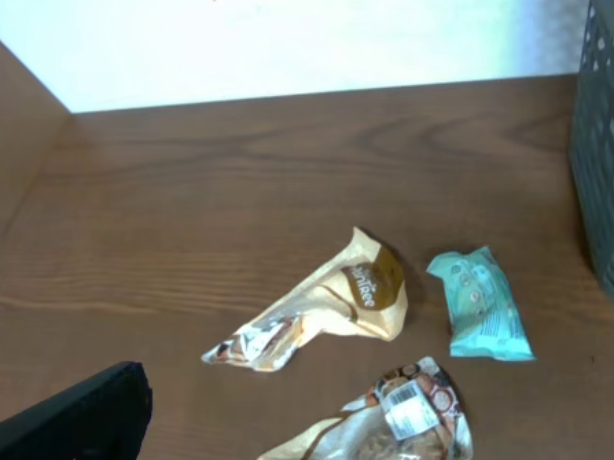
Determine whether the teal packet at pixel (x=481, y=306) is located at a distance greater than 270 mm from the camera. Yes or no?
yes
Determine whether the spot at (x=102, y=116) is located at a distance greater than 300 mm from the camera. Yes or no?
yes
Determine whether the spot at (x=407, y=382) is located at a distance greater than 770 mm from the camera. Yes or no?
no
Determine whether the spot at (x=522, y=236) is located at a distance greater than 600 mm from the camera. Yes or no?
no
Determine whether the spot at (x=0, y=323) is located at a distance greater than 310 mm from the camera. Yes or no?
yes
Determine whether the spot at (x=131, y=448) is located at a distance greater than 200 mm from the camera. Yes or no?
no
